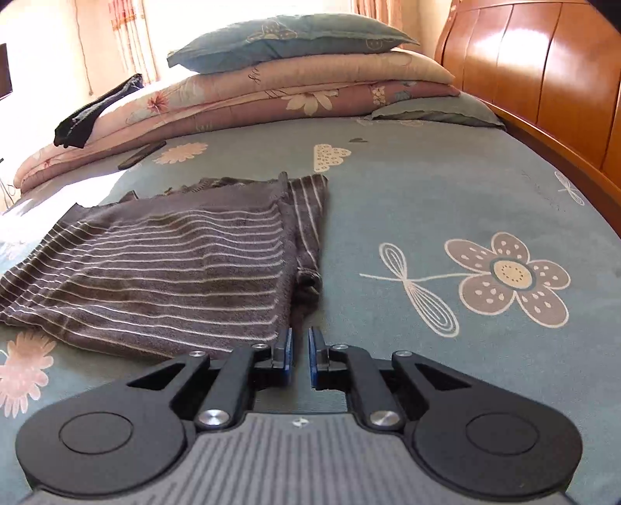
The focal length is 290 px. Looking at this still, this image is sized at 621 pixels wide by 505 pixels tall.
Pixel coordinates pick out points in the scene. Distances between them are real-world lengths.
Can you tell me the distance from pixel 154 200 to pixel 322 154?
311 mm

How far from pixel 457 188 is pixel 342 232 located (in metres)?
0.214

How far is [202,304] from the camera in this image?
25.9 centimetres

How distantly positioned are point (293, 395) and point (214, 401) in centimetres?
14.3

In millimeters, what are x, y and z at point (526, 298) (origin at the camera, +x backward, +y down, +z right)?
(-221, 32, 224)

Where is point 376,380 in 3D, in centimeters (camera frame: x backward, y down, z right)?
(-7.3, 3.1, 2.1)

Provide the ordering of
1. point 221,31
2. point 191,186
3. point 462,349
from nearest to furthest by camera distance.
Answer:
point 462,349
point 191,186
point 221,31

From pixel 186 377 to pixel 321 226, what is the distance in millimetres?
284

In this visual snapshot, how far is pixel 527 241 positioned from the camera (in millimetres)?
282

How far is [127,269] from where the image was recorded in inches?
11.92

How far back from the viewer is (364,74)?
0.673 m

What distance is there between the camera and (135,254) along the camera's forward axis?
0.325 m

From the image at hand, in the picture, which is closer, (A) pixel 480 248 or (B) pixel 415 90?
(A) pixel 480 248

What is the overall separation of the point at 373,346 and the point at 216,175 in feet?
1.383

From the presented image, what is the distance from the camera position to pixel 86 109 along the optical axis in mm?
723

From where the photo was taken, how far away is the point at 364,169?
44.8 cm

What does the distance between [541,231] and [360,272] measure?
10.78 inches

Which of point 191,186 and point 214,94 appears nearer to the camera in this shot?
point 191,186

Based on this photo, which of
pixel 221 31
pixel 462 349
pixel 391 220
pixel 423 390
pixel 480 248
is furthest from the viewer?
pixel 221 31

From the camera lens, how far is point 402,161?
1.526ft

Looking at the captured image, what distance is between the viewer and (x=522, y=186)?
378 millimetres

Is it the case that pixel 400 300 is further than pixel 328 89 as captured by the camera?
No

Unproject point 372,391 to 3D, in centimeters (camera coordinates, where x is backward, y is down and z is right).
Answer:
(-6.7, 3.2, 1.8)
